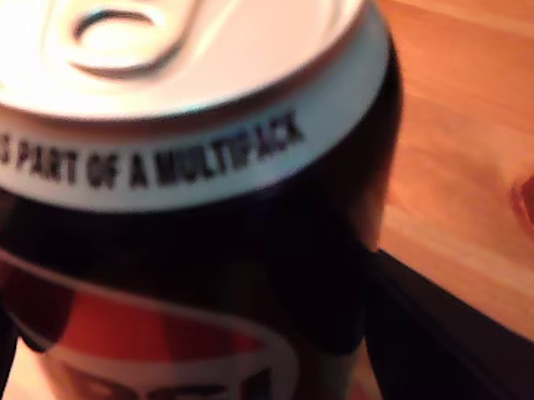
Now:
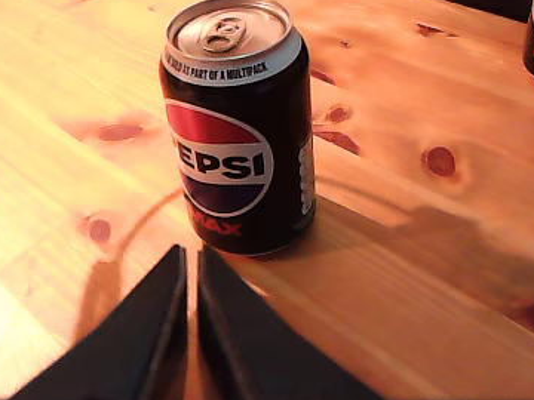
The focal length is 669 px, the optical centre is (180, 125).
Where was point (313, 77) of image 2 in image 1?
hidden
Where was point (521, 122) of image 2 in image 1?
out of view
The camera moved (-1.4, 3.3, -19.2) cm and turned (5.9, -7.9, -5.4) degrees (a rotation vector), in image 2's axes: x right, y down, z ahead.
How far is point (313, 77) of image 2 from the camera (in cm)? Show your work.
Match in image 1: hidden, so can't triangulate
Estimated depth: about 44.1 cm
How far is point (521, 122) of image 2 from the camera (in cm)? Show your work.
Match in image 1: out of view, so can't triangulate
Estimated depth: about 37.6 cm
